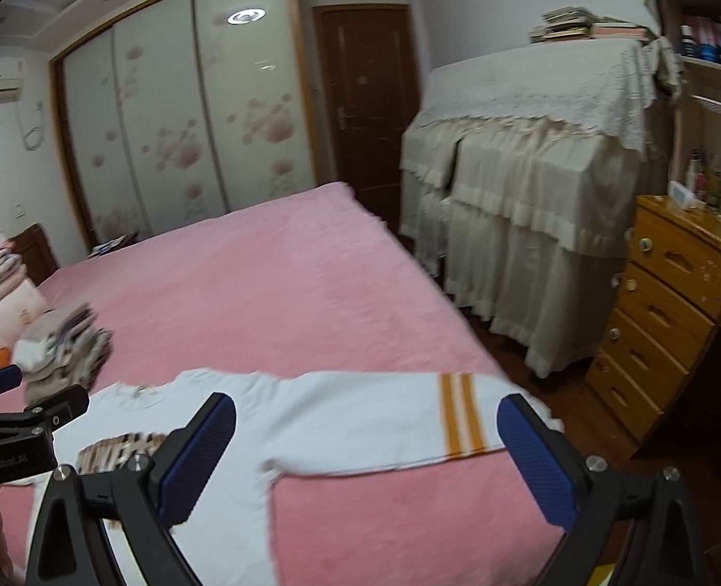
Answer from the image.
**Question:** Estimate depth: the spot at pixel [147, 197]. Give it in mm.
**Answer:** 1993 mm.

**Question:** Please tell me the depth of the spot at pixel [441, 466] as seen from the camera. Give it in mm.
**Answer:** 314 mm.

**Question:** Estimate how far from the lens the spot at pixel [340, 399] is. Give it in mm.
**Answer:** 429 mm.

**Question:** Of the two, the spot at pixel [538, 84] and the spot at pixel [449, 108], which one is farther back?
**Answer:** The spot at pixel [449, 108].

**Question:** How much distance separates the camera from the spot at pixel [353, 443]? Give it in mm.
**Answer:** 362 mm.

